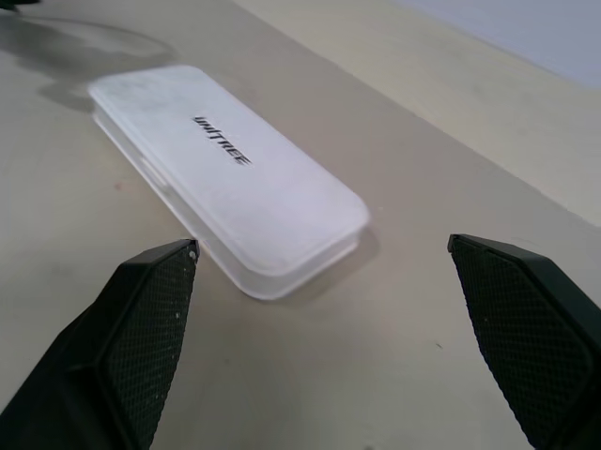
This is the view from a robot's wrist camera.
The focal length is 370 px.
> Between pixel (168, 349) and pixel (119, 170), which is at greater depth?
Pixel (119, 170) is deeper.
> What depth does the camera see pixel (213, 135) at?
The depth is 239 mm.
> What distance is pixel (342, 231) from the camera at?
I'd say 208 mm.
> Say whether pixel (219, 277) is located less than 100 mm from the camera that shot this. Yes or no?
No.
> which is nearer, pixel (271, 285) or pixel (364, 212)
Pretty sure it's pixel (271, 285).
